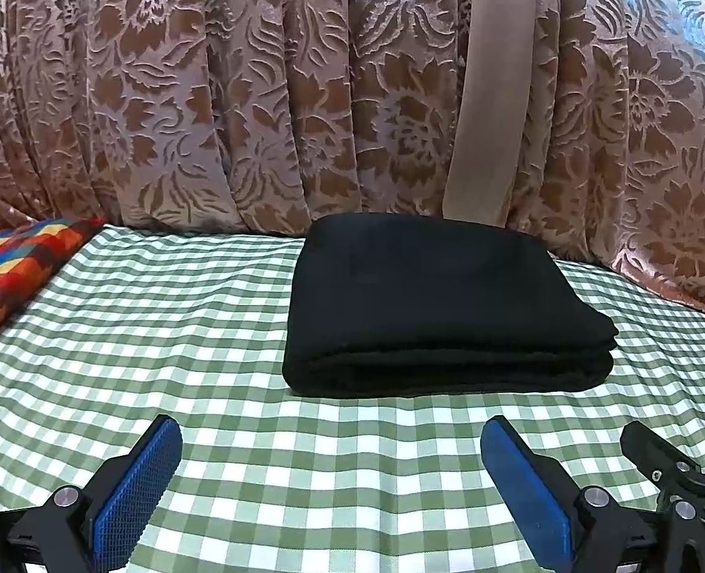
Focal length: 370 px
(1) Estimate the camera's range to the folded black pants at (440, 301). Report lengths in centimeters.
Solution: Roughly 29.0 centimeters.
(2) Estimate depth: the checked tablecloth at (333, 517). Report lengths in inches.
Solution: Somewhere near 7.1 inches.
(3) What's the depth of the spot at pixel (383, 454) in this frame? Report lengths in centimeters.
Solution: Roughly 22.6 centimeters from the viewpoint.
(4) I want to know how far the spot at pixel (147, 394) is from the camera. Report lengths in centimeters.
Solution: Around 26.1 centimeters.
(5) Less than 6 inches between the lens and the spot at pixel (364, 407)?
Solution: No.
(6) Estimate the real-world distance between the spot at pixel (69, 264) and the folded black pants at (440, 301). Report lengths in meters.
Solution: I get 0.512 meters.
